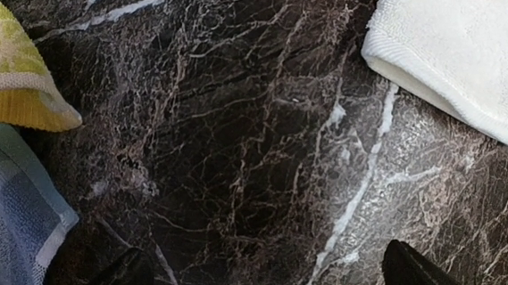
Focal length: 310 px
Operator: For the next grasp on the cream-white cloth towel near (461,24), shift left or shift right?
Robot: right
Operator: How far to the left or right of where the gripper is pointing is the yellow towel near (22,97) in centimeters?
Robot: left by 12.1 cm
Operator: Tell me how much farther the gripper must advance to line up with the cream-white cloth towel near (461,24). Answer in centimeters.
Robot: 8.6 cm
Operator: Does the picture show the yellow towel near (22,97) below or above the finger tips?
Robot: above
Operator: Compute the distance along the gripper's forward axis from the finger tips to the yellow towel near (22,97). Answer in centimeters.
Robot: 4.7 cm
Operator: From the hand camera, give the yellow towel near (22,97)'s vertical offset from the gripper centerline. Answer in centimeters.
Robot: up by 4.1 cm
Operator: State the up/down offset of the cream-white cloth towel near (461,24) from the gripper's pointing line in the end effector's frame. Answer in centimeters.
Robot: up by 6.9 cm
